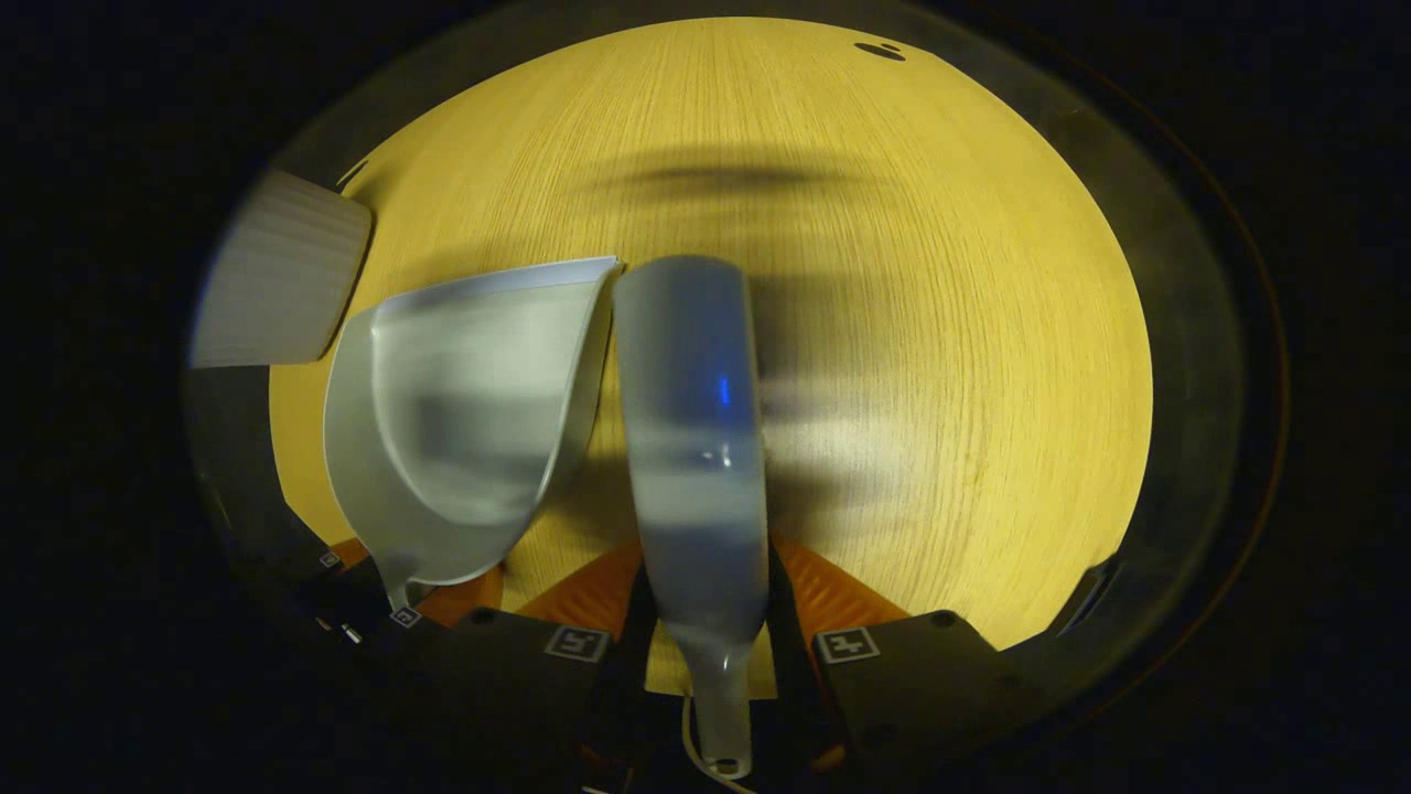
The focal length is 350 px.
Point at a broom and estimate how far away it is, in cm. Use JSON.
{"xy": [695, 440], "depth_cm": 9.3}
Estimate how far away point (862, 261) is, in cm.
13.0
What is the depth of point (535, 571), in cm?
15.2
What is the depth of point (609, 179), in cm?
13.9
